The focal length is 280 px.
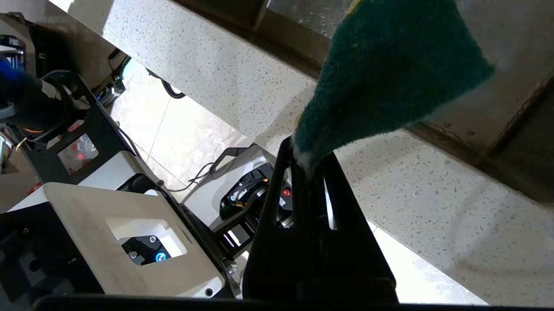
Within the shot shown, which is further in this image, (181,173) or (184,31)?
(181,173)

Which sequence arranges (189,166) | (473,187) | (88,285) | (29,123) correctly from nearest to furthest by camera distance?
(88,285)
(473,187)
(29,123)
(189,166)

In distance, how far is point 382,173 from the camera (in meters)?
0.288

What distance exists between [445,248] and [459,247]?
0.039 ft

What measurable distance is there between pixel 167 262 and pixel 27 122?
0.353m

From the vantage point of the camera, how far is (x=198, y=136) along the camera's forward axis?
1.446 meters

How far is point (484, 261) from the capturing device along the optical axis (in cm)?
26.0

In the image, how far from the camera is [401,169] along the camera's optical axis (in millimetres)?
281

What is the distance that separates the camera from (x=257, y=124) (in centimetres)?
34.1

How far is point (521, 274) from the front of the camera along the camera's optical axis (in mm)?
249

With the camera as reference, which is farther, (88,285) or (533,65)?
(533,65)

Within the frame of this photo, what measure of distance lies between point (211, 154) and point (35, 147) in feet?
3.029

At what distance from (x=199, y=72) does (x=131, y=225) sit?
212 millimetres

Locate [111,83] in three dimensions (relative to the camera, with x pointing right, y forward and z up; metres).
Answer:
(-0.988, 1.667, 0.442)

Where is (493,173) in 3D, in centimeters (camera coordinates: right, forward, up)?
(22.4, 28.5, -1.7)

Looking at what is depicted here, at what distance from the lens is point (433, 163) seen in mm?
268

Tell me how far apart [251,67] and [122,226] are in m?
0.237

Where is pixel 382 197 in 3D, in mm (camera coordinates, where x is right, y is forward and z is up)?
(110, 291, -43)

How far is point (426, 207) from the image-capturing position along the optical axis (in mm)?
275

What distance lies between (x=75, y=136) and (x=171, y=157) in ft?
3.477

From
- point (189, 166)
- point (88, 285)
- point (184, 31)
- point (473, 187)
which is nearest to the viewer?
point (88, 285)

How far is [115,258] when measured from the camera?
24.5 cm

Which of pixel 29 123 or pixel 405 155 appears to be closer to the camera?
pixel 405 155
